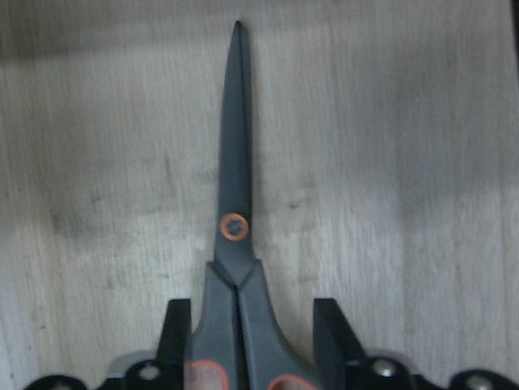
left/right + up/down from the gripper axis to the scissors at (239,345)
left: 0.1in; down: 0.8in
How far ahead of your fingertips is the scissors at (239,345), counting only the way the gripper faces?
1.1in
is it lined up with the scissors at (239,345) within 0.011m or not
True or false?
false
